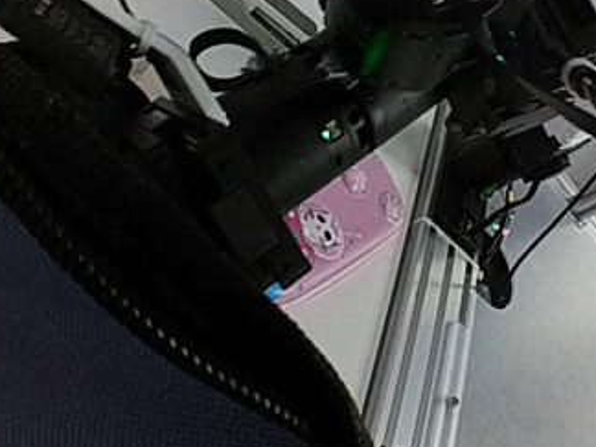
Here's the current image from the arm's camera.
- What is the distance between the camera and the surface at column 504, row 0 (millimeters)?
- Its depth is about 199 millimeters.
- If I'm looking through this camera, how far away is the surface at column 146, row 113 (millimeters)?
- Its depth is about 213 millimeters.
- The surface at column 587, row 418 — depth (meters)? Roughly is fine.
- Roughly 0.70 meters.
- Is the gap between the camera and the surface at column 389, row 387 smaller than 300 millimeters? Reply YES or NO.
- NO
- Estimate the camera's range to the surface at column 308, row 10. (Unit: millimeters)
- It's about 645 millimeters away.
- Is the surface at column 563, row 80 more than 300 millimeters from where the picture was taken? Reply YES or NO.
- NO
